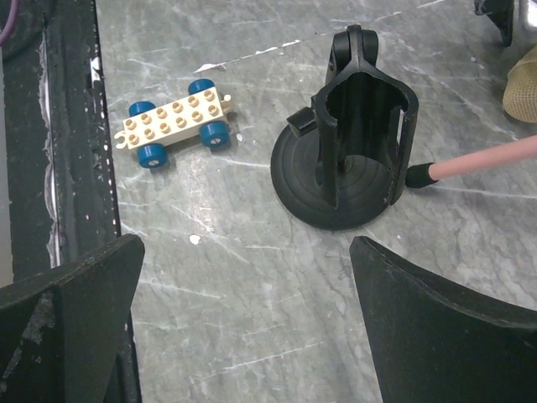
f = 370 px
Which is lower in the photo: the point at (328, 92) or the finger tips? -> The finger tips.
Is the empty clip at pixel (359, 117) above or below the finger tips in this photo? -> Above.
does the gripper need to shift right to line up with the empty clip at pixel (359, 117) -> Yes.
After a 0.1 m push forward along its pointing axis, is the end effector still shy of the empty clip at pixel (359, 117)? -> No.
